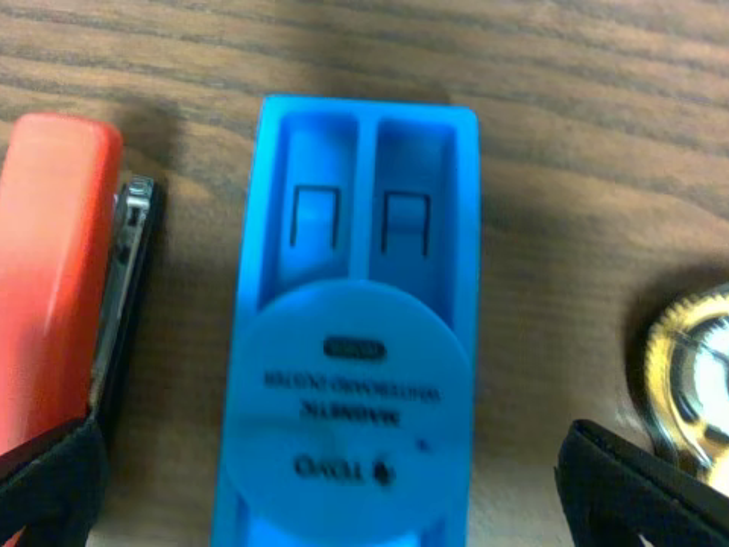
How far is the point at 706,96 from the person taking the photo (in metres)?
0.145

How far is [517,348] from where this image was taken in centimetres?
13.0

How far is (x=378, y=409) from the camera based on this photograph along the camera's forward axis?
0.325 ft

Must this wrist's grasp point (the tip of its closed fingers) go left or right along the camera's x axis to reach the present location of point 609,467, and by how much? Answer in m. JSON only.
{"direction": "right", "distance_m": 0.048}

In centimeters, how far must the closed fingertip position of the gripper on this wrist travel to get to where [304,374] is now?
1.5

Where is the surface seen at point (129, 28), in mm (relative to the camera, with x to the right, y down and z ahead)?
(-69, -72, 139)

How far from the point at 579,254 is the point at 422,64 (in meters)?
0.068

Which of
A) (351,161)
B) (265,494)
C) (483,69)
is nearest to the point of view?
(265,494)

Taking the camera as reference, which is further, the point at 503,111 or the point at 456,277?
the point at 503,111

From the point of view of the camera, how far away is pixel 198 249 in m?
0.130

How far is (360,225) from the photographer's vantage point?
0.109 metres

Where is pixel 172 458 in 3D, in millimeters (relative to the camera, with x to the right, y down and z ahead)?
(-49, 47, 121)

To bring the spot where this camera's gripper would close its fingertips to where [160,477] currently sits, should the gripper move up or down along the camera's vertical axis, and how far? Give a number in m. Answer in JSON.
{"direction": "down", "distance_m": 0.018}

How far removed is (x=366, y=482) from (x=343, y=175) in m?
0.070

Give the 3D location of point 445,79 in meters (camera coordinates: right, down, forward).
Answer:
(0.023, -0.055, 0.142)

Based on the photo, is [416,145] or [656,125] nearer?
[416,145]

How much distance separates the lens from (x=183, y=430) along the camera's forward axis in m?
0.122

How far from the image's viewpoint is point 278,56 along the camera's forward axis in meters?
0.140

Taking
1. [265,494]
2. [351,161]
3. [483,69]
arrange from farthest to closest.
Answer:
[483,69]
[351,161]
[265,494]

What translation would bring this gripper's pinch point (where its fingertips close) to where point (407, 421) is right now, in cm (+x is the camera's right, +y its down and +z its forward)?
(1.7, -0.4, 0.4)

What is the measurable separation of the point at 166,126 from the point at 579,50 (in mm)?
120

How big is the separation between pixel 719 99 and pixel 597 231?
0.176 ft

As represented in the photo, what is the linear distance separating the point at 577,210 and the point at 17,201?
0.133 meters

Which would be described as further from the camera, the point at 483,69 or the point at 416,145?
the point at 483,69

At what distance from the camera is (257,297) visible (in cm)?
10.3

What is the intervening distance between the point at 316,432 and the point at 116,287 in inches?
2.50

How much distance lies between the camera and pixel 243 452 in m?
0.096
